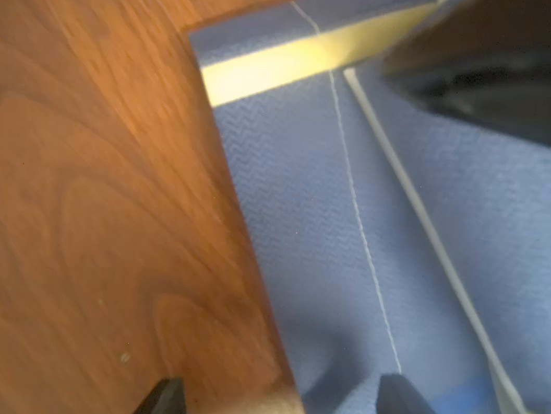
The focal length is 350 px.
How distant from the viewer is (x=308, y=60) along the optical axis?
3.69 inches

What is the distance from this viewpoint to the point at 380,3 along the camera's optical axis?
92 mm

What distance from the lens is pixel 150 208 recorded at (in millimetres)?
102

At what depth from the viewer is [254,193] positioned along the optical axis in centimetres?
9.8

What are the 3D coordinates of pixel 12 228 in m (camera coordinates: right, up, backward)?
(-0.072, -0.005, -0.099)

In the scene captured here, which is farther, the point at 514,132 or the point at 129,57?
the point at 129,57

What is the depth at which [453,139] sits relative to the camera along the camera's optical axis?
8.6cm

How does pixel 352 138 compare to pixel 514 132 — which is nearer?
pixel 514 132

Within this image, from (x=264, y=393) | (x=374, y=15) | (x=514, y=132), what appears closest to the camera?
(x=514, y=132)

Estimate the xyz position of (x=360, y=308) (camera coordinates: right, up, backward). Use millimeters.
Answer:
(25, -28, -105)

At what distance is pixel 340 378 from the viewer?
108mm

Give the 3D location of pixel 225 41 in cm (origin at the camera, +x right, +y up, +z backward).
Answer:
(-1.3, 4.2, -9.2)

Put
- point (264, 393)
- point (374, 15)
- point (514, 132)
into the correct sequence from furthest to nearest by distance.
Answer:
point (264, 393) > point (374, 15) > point (514, 132)

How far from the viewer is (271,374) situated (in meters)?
0.11

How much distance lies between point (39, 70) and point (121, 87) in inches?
0.83

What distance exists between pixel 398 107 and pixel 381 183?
2.1cm

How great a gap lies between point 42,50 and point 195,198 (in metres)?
0.06

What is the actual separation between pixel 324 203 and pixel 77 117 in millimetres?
72

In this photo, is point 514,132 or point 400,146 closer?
point 514,132

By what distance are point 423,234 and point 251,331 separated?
59 millimetres

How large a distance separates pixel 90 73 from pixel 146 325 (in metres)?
0.07

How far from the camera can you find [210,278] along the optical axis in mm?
107

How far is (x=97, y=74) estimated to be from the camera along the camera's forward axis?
96 millimetres
